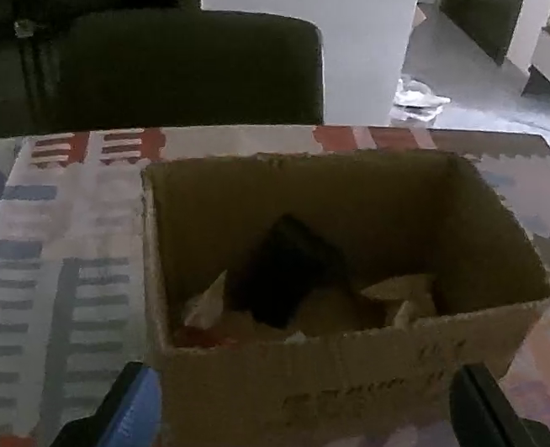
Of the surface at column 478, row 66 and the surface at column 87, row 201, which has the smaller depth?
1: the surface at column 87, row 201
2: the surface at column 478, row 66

1

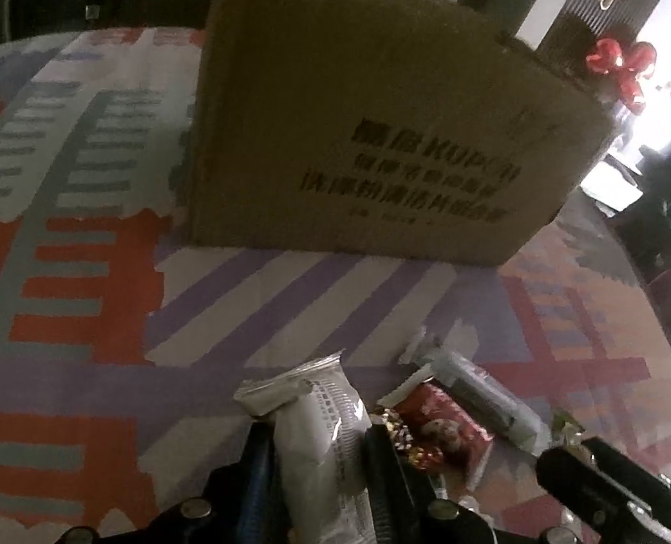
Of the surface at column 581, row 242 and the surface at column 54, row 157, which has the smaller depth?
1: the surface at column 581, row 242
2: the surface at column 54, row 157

2

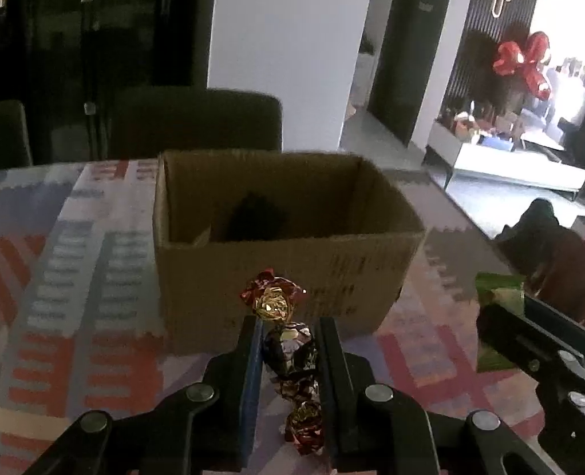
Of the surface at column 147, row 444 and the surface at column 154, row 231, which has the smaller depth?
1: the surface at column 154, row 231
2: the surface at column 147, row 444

2

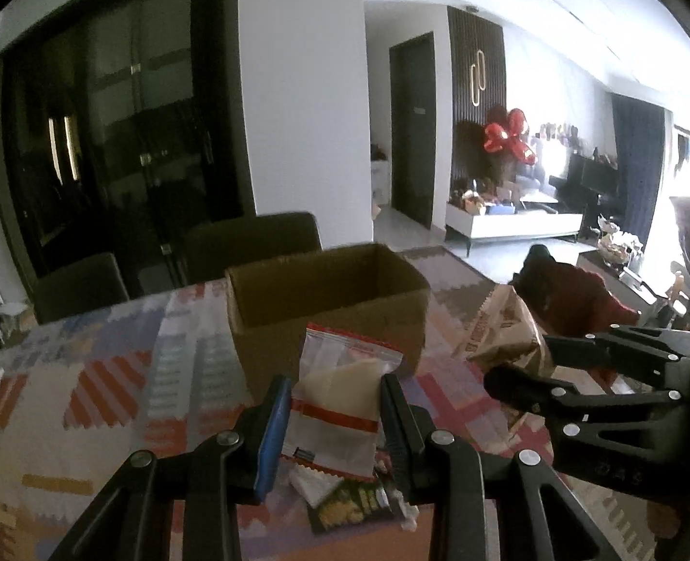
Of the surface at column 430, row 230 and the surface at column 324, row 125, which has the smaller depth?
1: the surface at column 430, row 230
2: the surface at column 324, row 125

2

